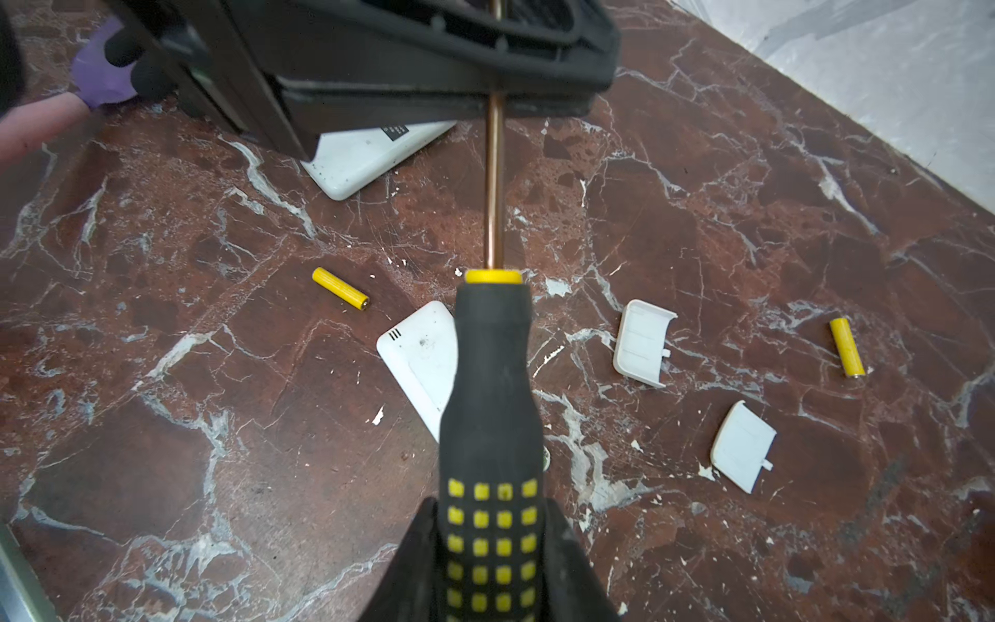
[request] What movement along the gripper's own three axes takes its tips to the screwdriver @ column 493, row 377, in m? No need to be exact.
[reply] Should be 0.00 m right, 0.04 m up and 0.00 m forward.
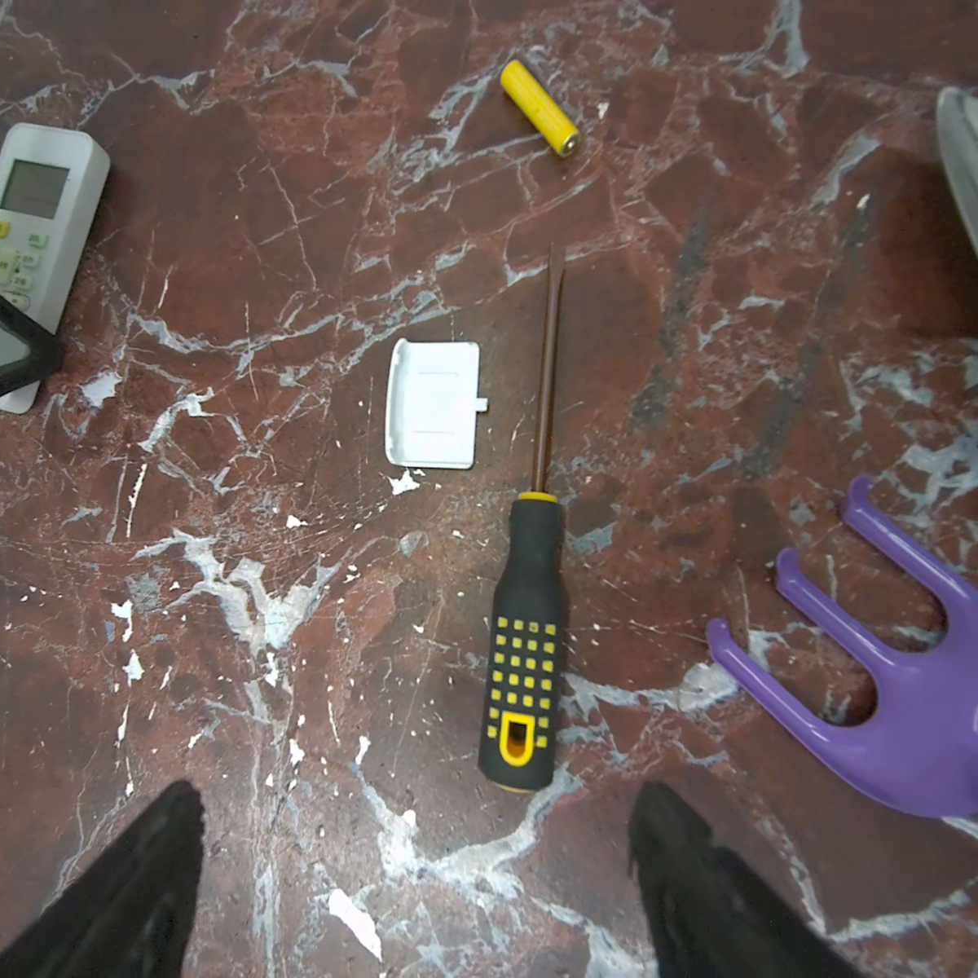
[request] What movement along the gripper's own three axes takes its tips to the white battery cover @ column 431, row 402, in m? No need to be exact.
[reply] Should be 0.01 m right, 0.02 m up and 0.16 m forward.
